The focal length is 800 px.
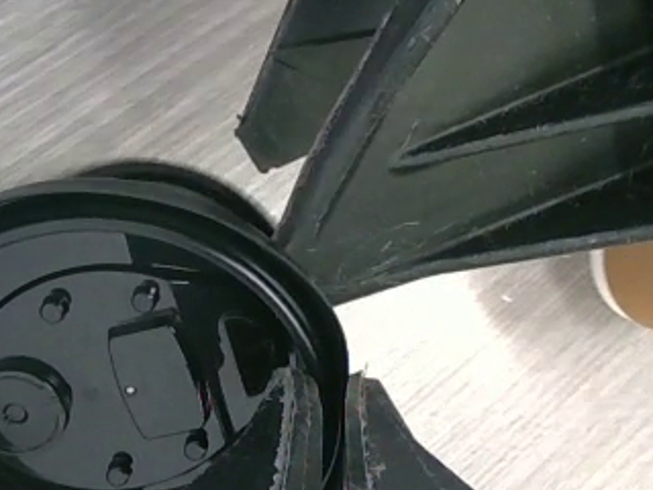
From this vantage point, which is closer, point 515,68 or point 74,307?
point 515,68

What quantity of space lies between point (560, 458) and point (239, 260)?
0.252m

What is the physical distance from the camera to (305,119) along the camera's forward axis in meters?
0.193

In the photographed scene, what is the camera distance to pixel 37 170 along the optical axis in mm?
278

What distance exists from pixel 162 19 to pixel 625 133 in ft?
0.666

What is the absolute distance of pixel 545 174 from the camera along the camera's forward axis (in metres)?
0.136

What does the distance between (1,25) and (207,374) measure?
179mm

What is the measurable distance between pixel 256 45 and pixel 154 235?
0.177 m

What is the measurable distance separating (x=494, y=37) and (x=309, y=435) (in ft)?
0.211

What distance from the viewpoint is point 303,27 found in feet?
0.592

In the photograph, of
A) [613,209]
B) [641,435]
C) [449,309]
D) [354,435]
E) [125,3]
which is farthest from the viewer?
[641,435]

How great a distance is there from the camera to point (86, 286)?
5.83 inches

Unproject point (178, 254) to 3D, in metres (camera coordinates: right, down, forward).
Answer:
(-0.027, 0.002, 0.147)

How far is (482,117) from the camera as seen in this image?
0.129 metres

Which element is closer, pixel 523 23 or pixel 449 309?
pixel 523 23

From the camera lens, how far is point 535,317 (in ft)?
1.122

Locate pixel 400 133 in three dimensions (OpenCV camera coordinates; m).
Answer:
(0.012, -0.018, 0.129)

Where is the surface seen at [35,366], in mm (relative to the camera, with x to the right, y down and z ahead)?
(-54, 23, 149)

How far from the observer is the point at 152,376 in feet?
0.498

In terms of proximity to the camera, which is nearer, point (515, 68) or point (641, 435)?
point (515, 68)

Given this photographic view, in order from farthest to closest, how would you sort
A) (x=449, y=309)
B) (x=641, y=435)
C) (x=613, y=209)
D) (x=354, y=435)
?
(x=641, y=435), (x=449, y=309), (x=613, y=209), (x=354, y=435)

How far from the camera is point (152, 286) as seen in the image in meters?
0.149
